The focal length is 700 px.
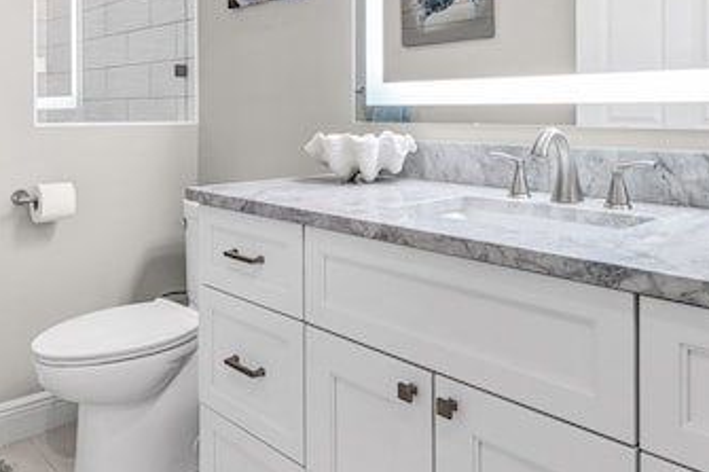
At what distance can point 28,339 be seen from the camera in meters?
2.26

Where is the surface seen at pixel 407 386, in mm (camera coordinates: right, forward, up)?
(81, 1168, -235)

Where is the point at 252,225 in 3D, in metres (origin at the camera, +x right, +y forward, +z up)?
(-0.21, 1.46, 0.02)

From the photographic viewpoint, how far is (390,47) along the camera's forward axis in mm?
1971

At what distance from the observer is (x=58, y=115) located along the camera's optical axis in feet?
7.42

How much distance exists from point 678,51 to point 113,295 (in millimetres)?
1894

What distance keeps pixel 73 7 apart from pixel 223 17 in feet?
1.80

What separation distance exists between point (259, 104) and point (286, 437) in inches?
49.7

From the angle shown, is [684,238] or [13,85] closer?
[684,238]

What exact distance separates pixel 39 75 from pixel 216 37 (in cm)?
65

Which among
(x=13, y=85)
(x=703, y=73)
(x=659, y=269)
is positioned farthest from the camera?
(x=13, y=85)

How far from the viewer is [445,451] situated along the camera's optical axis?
1.14m

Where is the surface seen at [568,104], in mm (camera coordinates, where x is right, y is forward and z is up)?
(485, 1621, 304)

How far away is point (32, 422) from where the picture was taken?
7.51 ft

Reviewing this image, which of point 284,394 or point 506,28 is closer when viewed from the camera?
point 284,394

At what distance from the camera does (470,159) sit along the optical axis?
1.78 metres

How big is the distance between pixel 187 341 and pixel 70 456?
0.58 m

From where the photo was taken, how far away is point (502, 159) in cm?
172

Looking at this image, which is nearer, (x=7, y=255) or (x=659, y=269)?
(x=659, y=269)

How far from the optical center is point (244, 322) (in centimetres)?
150

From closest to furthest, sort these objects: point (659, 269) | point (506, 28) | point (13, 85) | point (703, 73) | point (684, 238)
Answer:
point (659, 269) → point (684, 238) → point (703, 73) → point (506, 28) → point (13, 85)

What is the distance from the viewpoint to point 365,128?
2040 mm

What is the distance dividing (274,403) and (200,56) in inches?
62.2
